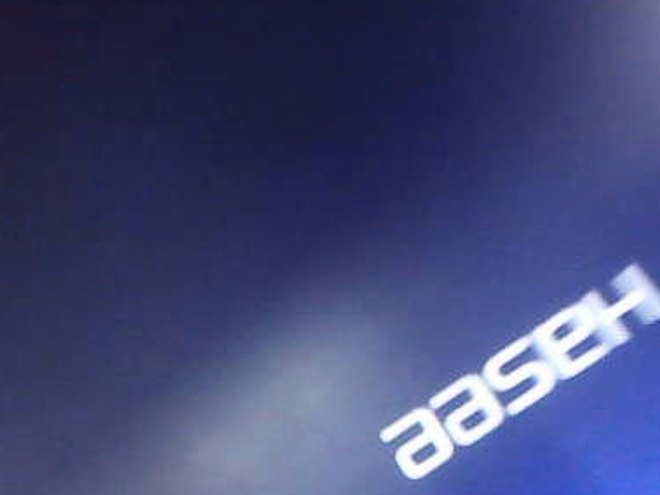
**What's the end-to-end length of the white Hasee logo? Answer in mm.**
64 mm

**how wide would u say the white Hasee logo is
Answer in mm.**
13 mm

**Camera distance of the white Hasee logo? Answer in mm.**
164 mm

